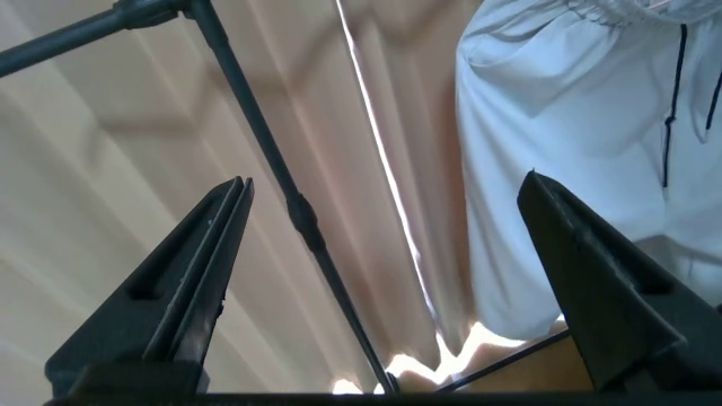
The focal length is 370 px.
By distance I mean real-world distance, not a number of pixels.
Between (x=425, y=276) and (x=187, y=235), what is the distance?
81.2 centimetres

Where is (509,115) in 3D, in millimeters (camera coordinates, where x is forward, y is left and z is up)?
(604, -251, 143)

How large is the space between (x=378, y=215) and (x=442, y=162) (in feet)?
0.55

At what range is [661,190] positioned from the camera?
52.6 cm

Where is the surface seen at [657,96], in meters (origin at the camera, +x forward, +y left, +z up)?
(0.476, -0.392, 0.139)

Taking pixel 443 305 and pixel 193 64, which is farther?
pixel 443 305

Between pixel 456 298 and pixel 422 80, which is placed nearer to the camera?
pixel 422 80

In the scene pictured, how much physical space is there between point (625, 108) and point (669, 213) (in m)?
0.17

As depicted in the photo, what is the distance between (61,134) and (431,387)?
107.4cm

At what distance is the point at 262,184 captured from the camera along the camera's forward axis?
0.67 meters

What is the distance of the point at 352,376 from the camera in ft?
3.57

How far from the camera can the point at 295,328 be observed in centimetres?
91.8

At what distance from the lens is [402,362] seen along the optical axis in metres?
1.11

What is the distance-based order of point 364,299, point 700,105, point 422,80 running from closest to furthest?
1. point 700,105
2. point 422,80
3. point 364,299

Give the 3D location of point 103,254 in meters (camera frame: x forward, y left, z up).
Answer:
(0.647, 0.446, -0.091)

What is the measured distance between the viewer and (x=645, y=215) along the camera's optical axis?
546 millimetres

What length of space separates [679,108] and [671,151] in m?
0.06

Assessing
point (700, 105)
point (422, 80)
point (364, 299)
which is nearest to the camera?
point (700, 105)

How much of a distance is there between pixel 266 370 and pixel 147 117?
734 millimetres

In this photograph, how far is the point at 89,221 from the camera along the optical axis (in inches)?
23.90

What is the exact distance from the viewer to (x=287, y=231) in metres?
0.73

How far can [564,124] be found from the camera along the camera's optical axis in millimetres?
558

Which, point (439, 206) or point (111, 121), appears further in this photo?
point (439, 206)
